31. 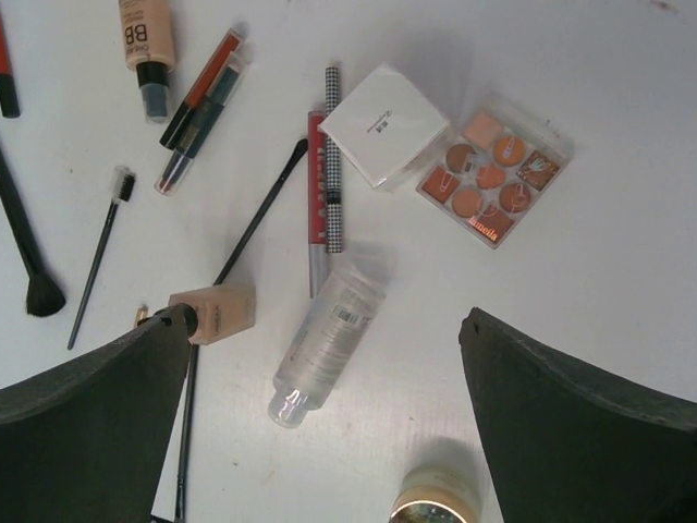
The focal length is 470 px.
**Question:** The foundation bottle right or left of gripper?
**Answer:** left

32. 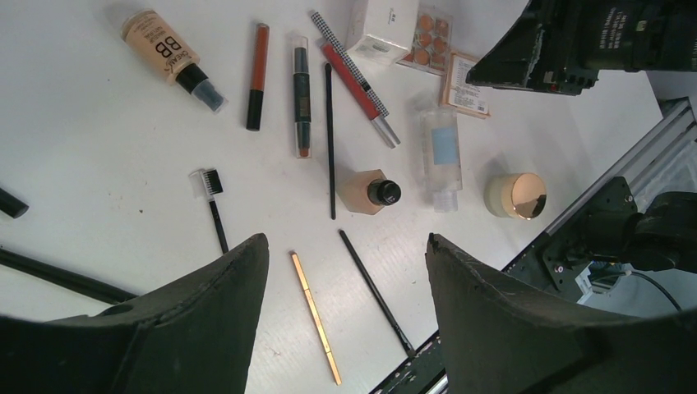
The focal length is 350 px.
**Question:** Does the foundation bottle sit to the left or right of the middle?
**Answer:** left

